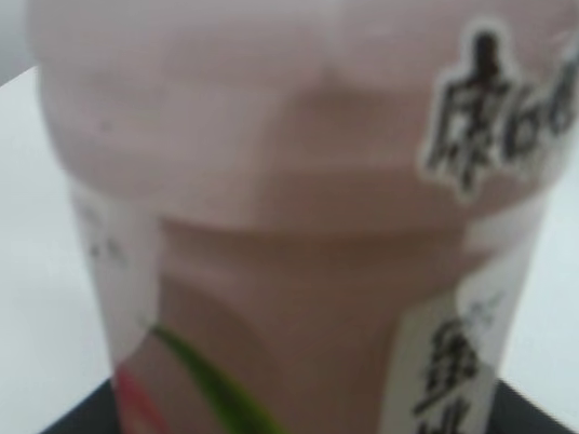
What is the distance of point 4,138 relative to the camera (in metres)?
0.355

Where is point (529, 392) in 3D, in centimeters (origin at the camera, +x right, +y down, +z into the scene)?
(8.3, 6.0, 18.6)

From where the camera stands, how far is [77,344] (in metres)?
0.221

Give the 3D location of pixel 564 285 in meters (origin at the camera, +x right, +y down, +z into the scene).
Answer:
(0.112, 0.028, 0.219)

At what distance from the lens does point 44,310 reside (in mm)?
238

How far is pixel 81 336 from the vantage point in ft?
0.739

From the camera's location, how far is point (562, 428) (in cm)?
8.0

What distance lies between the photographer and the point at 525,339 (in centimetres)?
20.4

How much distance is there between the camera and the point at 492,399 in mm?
87

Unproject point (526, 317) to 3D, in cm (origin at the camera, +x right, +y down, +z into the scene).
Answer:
(9.3, 3.9, 21.1)

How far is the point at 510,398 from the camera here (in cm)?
8.7

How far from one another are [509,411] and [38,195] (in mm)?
288

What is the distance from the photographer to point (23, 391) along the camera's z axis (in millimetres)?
206
